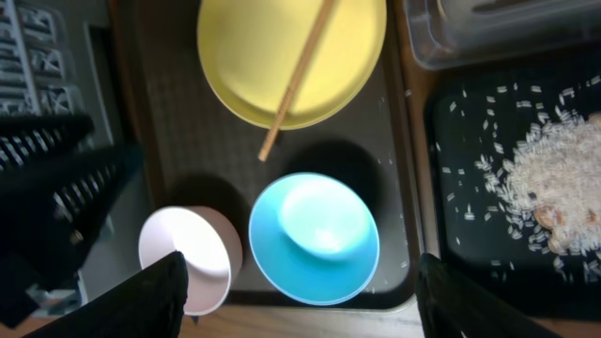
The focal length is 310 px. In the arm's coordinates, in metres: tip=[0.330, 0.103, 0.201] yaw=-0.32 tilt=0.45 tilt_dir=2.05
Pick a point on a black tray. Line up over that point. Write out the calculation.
Black tray: pixel (535, 290)
Going straight down, the gripper lands at: (371, 180)
Offset right in the picture ≈ 0.139 m
Offset up in the picture ≈ -0.088 m
Picture right, in the arm's axes = (cos(yaw), sin(yaw)) = (cos(-0.32), sin(-0.32)) = (0.949, -0.315)
Picture up, in the arm's axes = (-sin(yaw), cos(yaw)) = (0.315, 0.949)
Move = offset right · picture right + offset up · picture up = 0.139 · (0.949, -0.315) + (-0.088) · (0.315, 0.949) = (0.104, -0.127) m
New position = tip + move = (0.330, 0.103) + (0.104, -0.127) = (0.434, -0.024) m
Distance to move = √(0.104² + (-0.127)²) = 0.164 m
Lined up before the move (within 0.02 m)? 0.164 ≥ 0.02, so no
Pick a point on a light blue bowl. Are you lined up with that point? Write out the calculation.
Light blue bowl: pixel (315, 259)
Going straight down, the gripper lands at: (371, 180)
Offset right in the picture ≈ -0.054 m
Offset up in the picture ≈ -0.086 m
Picture right, in the arm's axes = (cos(yaw), sin(yaw)) = (cos(-0.32), sin(-0.32)) = (0.949, -0.315)
Picture up, in the arm's axes = (-sin(yaw), cos(yaw)) = (0.315, 0.949)
Move = offset right · picture right + offset up · picture up = -0.054 · (0.949, -0.315) + (-0.086) · (0.315, 0.949) = (-0.078, -0.065) m
New position = tip + move = (0.330, 0.103) + (-0.078, -0.065) = (0.252, 0.038) m
Distance to move = √((-0.078)² + (-0.065)²) = 0.102 m
Lined up (within 0.02 m)? 0.102 ≥ 0.02, so no
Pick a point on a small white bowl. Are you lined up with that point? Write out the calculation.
Small white bowl: pixel (191, 230)
Going straight down, the gripper lands at: (371, 180)
Offset right in the picture ≈ -0.200 m
Offset up in the picture ≈ -0.068 m
Picture right, in the arm's axes = (cos(yaw), sin(yaw)) = (cos(-0.32), sin(-0.32)) = (0.949, -0.315)
Picture up, in the arm's axes = (-sin(yaw), cos(yaw)) = (0.315, 0.949)
Move = offset right · picture right + offset up · picture up = -0.200 · (0.949, -0.315) + (-0.068) · (0.315, 0.949) = (-0.211, -0.002) m
New position = tip + move = (0.330, 0.103) + (-0.211, -0.002) = (0.119, 0.101) m
Distance to move = √((-0.211)² + (-0.002)²) = 0.211 m
Lined up (within 0.02 m)? 0.211 ≥ 0.02, so no
